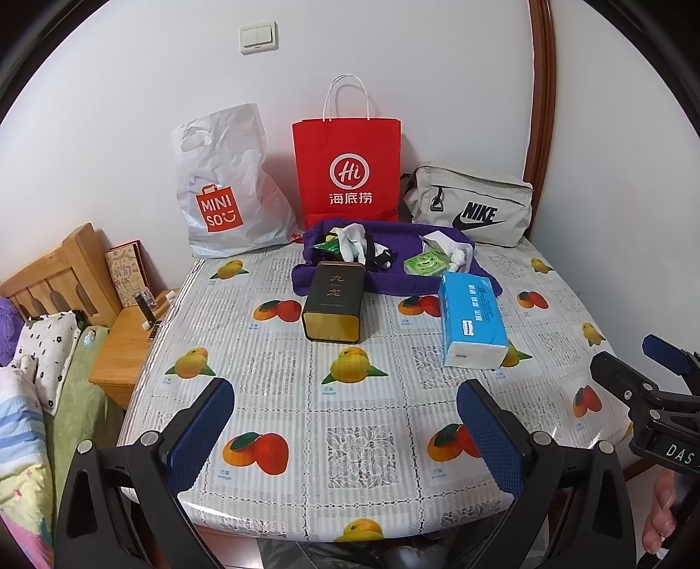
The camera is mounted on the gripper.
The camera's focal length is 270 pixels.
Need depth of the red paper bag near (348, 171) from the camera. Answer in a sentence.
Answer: In this image, the depth of the red paper bag near (348, 171) is roughly 0.530 m.
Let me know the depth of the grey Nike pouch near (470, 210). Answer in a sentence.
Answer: The grey Nike pouch near (470, 210) sits 0.565 m from the camera.
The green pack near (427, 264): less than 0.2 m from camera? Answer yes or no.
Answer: No
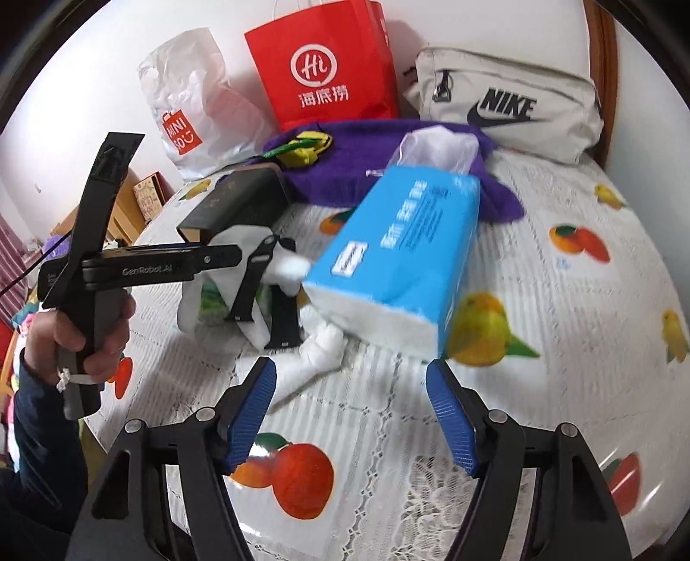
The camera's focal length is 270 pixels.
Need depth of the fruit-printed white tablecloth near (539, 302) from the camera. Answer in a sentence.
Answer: In this image, the depth of the fruit-printed white tablecloth near (539, 302) is roughly 0.176 m.
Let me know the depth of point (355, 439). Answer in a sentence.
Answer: Point (355, 439) sits 0.149 m from the camera.
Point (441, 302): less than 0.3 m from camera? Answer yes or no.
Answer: Yes
